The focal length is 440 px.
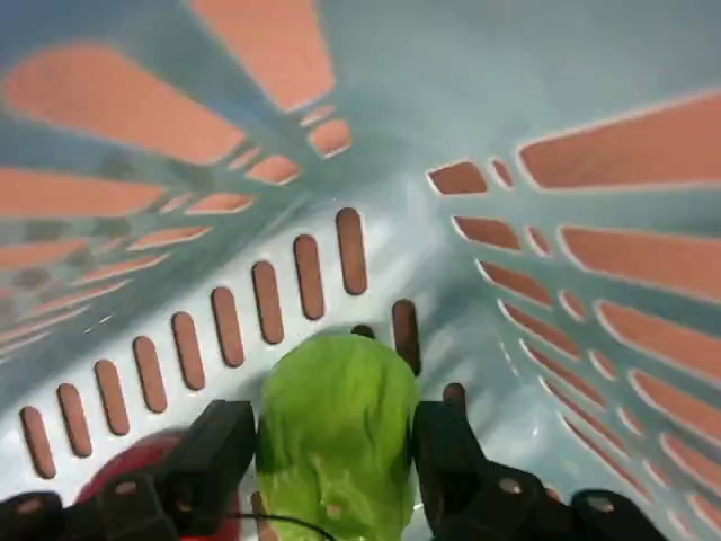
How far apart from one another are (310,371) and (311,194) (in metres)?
0.078

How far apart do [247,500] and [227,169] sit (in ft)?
0.561

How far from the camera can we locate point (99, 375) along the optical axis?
0.651ft

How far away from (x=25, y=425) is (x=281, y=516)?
0.505 feet

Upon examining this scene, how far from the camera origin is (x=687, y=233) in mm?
61

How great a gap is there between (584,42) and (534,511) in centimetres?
8.4

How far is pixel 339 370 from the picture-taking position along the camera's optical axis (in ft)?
0.455

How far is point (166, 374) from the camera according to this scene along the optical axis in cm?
19.9

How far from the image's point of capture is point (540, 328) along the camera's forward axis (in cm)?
14.8

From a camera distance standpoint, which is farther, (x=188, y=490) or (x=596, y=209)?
(x=188, y=490)

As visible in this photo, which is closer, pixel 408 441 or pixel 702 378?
pixel 702 378

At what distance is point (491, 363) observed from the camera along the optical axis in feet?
0.659

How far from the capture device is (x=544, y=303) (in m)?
0.131

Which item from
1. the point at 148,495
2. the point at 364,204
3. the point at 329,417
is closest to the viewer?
the point at 148,495

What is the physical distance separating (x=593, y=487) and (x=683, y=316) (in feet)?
0.433

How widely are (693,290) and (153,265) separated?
0.170 meters

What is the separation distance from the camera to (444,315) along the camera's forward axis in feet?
0.640

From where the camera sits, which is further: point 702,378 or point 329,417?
point 329,417

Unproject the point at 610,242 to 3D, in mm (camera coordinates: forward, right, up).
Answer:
(80, 46, 6)

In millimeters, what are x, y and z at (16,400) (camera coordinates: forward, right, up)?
(200, -161, -58)

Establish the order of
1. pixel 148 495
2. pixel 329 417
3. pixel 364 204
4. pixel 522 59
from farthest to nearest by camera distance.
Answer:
pixel 364 204 > pixel 329 417 > pixel 148 495 > pixel 522 59

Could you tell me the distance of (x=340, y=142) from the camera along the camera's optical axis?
0.144 m

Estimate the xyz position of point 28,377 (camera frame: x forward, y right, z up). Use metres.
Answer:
(0.197, -0.153, -0.047)
